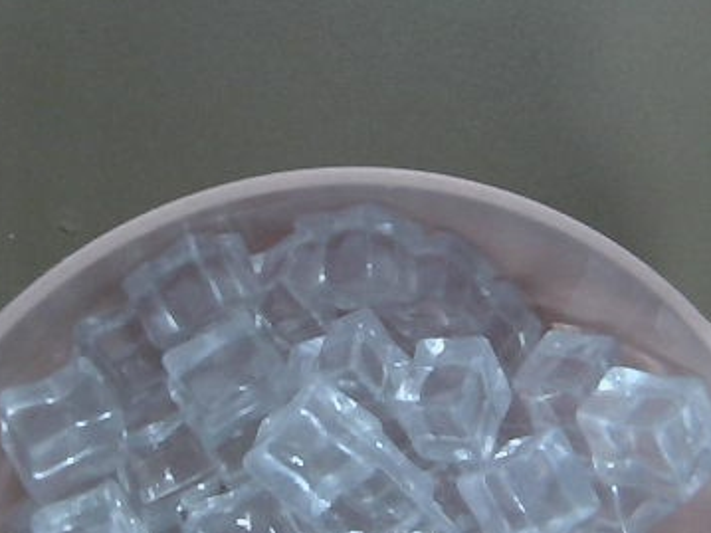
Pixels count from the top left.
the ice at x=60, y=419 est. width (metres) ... 0.028
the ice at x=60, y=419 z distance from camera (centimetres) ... 21.8
